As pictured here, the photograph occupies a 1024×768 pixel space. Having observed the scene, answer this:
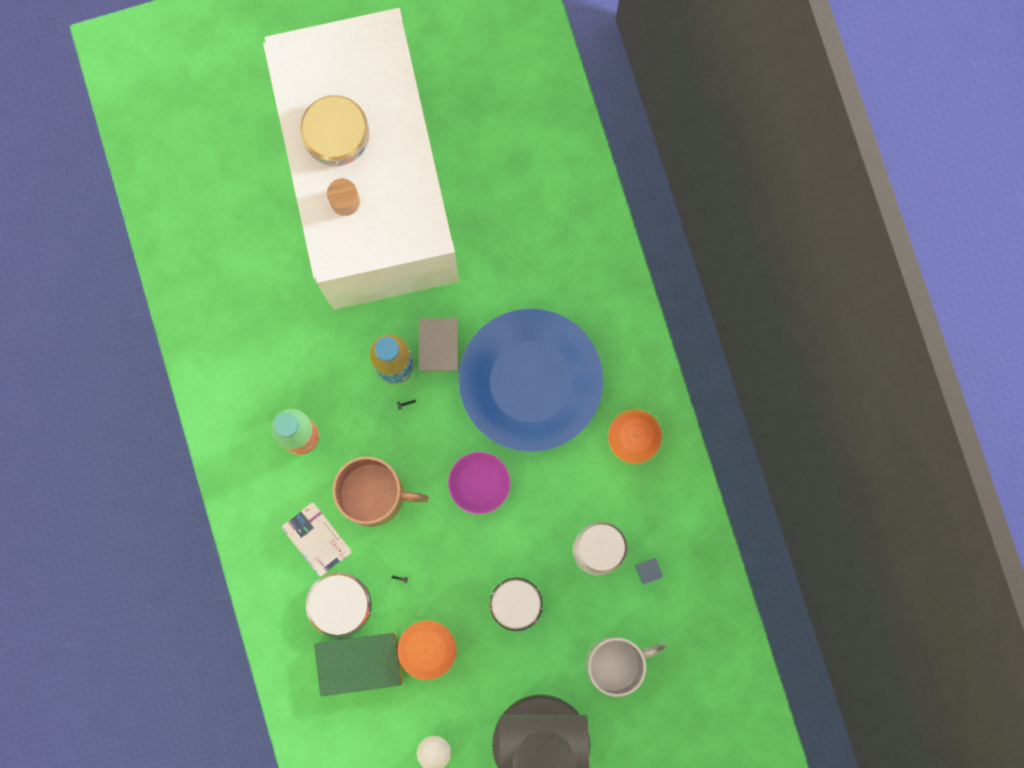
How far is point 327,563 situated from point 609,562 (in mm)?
391

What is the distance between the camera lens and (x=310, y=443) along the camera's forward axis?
2257 mm

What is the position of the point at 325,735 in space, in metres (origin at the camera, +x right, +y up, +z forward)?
(-0.247, -0.466, 2.272)

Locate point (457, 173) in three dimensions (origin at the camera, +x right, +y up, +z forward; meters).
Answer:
(-0.075, 0.291, 2.371)

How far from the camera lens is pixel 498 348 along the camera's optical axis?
2332 mm

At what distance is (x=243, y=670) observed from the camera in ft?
9.77

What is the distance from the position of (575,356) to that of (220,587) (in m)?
0.98

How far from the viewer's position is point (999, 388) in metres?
3.04

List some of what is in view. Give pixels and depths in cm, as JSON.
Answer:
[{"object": "bowl", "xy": [479, 482], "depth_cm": 231.1}, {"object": "bottle", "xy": [295, 432], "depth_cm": 217.2}]

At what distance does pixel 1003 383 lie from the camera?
3043 millimetres

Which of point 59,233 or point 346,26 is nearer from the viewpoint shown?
point 346,26

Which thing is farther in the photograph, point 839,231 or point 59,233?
point 59,233

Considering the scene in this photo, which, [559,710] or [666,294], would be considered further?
[666,294]

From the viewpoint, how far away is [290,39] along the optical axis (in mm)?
2190

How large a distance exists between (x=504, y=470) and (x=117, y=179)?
0.67 metres

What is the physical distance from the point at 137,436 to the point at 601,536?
3.784 ft

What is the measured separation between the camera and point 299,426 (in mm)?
2188

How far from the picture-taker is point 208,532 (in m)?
3.01
